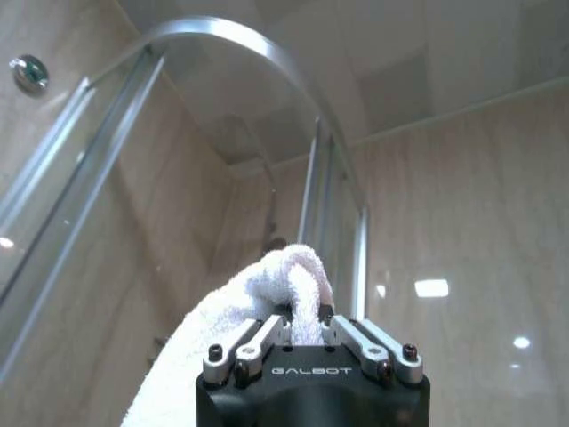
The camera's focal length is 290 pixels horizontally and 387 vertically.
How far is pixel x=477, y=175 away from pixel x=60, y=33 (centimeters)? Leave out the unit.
159.2
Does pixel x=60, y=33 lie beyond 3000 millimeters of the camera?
no
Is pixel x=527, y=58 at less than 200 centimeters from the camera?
yes
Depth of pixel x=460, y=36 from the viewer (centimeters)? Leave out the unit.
105.6
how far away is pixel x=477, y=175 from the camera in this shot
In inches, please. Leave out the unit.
42.7
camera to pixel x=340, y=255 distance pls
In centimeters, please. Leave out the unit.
102.6
